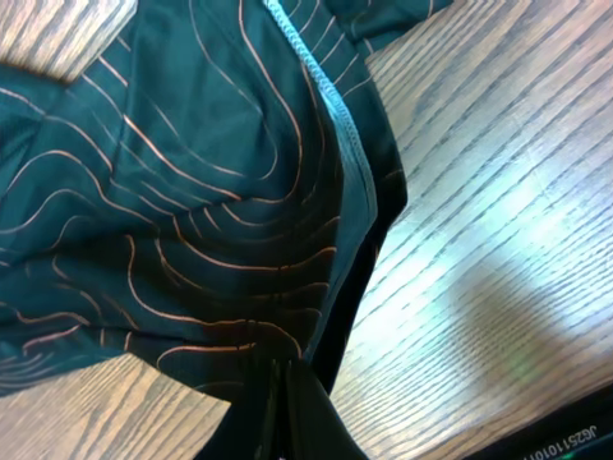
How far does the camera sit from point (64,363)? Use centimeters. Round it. 26
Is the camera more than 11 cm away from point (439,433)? Yes
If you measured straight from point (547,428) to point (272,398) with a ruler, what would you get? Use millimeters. 237
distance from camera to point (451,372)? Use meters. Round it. 0.26
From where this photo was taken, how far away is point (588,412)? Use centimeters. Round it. 25
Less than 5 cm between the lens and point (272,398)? No
